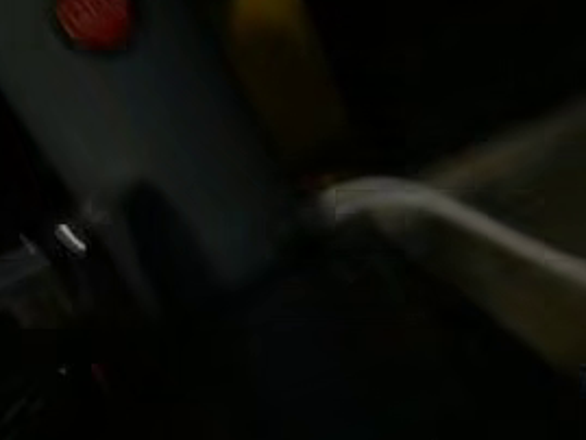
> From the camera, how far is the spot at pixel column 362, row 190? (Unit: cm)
50 cm
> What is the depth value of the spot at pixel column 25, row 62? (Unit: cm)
42 cm
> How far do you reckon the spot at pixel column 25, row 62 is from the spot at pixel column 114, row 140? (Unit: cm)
6 cm
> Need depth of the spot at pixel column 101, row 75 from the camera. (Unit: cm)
41 cm
